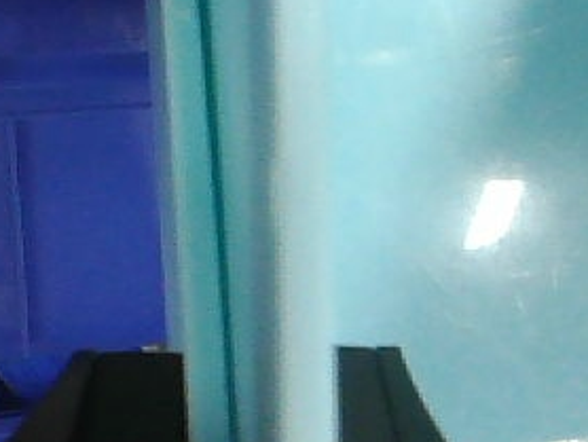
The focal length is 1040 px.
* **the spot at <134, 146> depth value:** 0.394 metres.
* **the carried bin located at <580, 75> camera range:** 0.196 metres.
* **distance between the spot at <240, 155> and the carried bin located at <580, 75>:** 0.116 metres.
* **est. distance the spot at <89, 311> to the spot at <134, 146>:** 0.107 metres.
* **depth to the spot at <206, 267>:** 0.097 metres.
